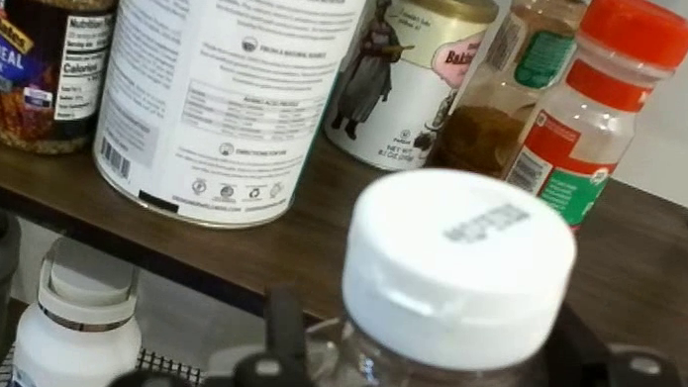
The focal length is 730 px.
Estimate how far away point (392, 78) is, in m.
0.398
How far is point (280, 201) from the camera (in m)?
0.337
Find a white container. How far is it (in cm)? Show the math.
Position in the image: (245, 53)
Opposite edges: (115, 26), (337, 73)
Span in the image = sqrt((337 - 115)^2 + (73 - 26)^2) = 227 px
Real span: about 9.3 cm
Depth = focal length * real span / span in the image = 730 * 9.3 / 227 = 29.9 cm
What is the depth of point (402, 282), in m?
0.128
